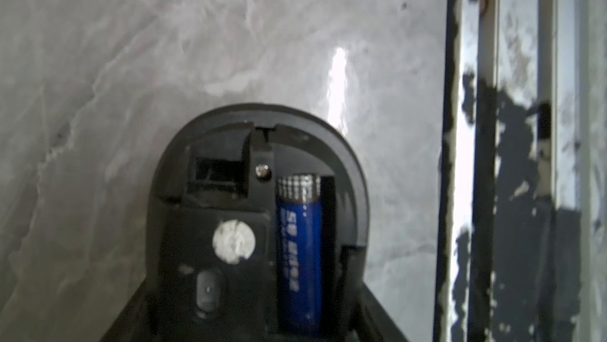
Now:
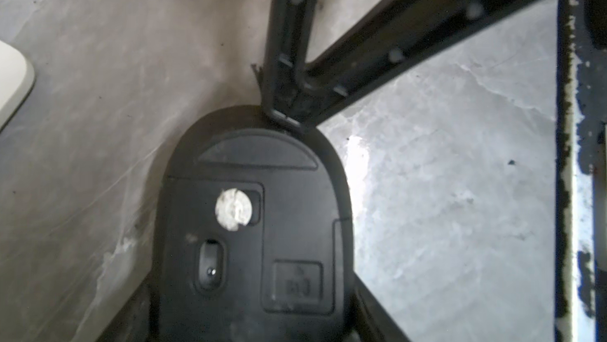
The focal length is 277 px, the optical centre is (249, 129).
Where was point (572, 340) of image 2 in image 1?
[456, 146]
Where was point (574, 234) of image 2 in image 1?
[461, 59]
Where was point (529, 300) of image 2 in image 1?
[419, 123]
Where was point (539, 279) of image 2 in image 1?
[429, 104]
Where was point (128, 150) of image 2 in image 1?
[35, 72]
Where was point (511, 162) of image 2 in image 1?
[404, 5]
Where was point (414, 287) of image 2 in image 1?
hidden
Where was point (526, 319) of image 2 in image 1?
[416, 138]
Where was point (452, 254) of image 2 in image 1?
[350, 99]
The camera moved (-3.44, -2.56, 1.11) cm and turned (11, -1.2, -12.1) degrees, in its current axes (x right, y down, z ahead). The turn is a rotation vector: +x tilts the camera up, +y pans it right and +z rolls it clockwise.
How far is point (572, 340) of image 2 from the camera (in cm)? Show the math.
In image 1: (456, 146)
Lens distortion: small, but non-square pixels can throw off triangulation
Estimated depth ~ 10.6 cm
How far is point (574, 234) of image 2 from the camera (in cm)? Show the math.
In image 1: (461, 59)
Lens distortion: small
Corrected for the turn = (461, 59) rotated by (-11, 1.2, 12.1) degrees = (472, 159)
Parallax in x = 472 - 574 = -102 px
Pixels from centre = 472 - 249 = 223 px
Depth = (focal length * move right - pixels from centre * move ahead) / parallax = (277 * (-3.44) - 223 * 1.11) / (-102) = (-952.88 - 247.53) / (-102) = -1200.41 / (-102) = 11.8 cm
